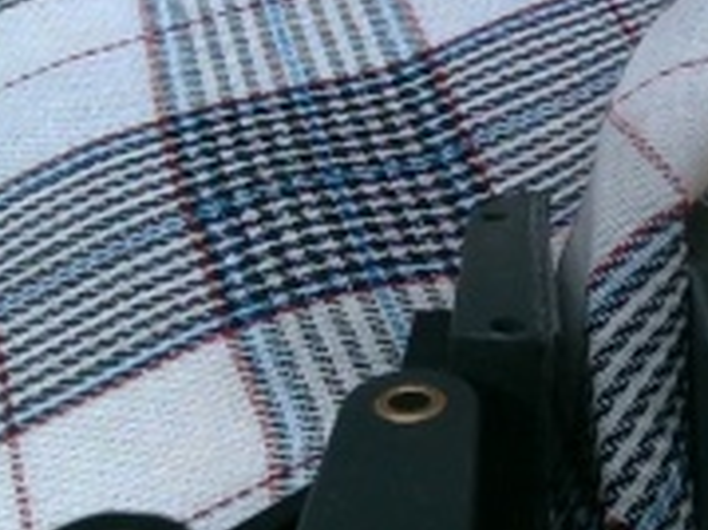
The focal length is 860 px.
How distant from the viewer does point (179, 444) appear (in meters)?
0.10

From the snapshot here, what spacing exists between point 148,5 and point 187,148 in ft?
0.13

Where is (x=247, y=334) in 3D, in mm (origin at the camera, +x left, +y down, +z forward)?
(11, 7, 100)

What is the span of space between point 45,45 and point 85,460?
0.246 feet

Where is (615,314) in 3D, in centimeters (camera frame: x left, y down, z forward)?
(-2.6, 0.5, 8.2)

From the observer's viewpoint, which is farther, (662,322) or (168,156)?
(168,156)

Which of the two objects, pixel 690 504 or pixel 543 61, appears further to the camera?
pixel 543 61

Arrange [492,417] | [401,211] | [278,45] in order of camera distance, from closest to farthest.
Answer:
[492,417] < [401,211] < [278,45]

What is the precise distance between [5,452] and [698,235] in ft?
0.25

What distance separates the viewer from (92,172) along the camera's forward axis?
12.0 cm

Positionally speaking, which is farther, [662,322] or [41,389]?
[41,389]

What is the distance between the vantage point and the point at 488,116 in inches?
4.30

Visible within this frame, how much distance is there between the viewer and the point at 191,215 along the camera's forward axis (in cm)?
11.0

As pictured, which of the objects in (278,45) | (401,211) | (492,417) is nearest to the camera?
(492,417)

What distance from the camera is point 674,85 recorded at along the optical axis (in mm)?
93

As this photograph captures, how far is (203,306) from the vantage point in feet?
0.34

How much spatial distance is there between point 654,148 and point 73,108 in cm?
8.3

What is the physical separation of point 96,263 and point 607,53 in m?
0.07

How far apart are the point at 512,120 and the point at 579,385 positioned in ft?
0.13

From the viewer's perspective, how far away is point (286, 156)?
113mm

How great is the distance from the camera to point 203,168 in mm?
115

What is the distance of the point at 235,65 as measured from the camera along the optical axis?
0.423ft

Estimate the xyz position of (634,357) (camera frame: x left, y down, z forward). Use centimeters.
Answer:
(-2.7, 0.9, 7.9)
